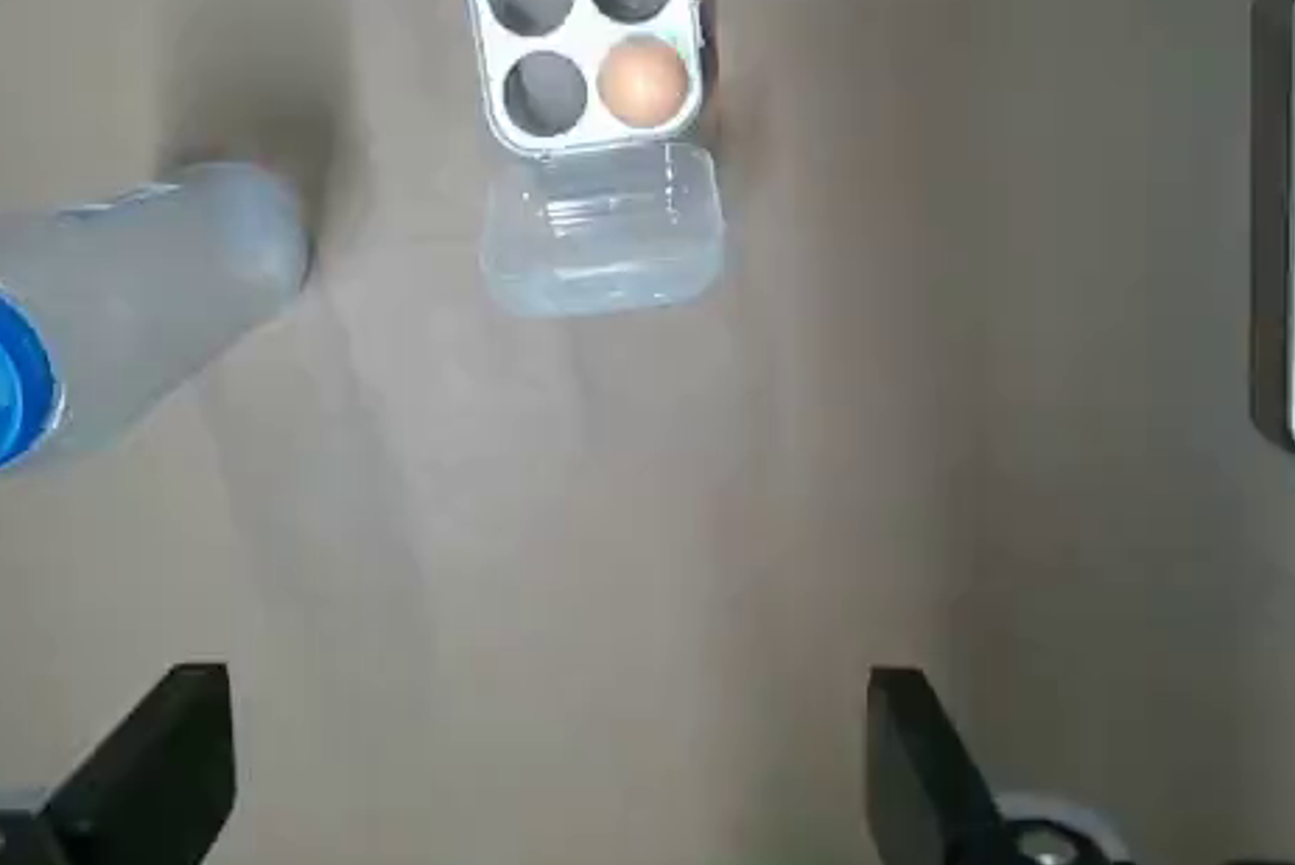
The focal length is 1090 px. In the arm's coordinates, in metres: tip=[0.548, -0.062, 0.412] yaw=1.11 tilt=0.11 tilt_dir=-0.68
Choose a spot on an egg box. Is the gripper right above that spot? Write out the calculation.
Egg box: at (588, 37)
Spot straight below the gripper: (622, 293)
Gap right in the image ≈ -0.017 m
Gap up in the image ≈ 0.102 m
Image right, in the arm's axes = (cos(yaw), sin(yaw)) = (cos(1.11), sin(1.11)) = (0.445, 0.896)
Image up, in the arm's axes = (-sin(yaw), cos(yaw)) = (-0.896, 0.445)
Move = gap right × image right + gap up × image up = -0.017 × (0.445, 0.896) + 0.102 × (-0.896, 0.445) = (-0.099, 0.030) m
Goal = tip + move = (0.548, -0.062) + (-0.099, 0.030) = (0.449, -0.032) m
Distance to move = √((-0.099)² + 0.030²) = 0.103 m
Lined up (within 0.02 m)? 0.103 ≥ 0.02, so no
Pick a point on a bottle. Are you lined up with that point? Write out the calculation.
Bottle: at (48, 334)
Spot straight below the gripper: (622, 293)
Gap right in the image ≈ -0.178 m
Gap up in the image ≈ 0.008 m (measured parallel to the ground, though from here the point appears below the landing spot)
Image right, in the arm's axes = (cos(yaw), sin(yaw)) = (cos(1.11), sin(1.11)) = (0.445, 0.896)
Image up, in the arm's axes = (-sin(yaw), cos(yaw)) = (-0.896, 0.445)
Move = gap right × image right + gap up × image up = -0.178 × (0.445, 0.896) + 0.008 × (-0.896, 0.445) = (-0.086, -0.156) m
Goal = tip + move = (0.548, -0.062) + (-0.086, -0.156) = (0.462, -0.218) m
Distance to move = √((-0.086)² + (-0.156)²) = 0.178 m
Lined up (within 0.02 m)? 0.178 ≥ 0.02, so no
